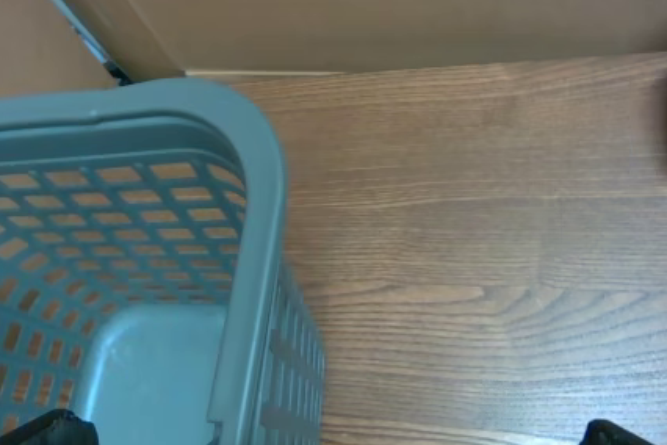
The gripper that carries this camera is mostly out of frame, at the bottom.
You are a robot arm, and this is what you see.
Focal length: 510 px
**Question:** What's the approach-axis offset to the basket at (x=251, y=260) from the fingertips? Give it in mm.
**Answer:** about 105 mm

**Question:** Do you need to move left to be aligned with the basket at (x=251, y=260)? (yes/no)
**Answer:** yes

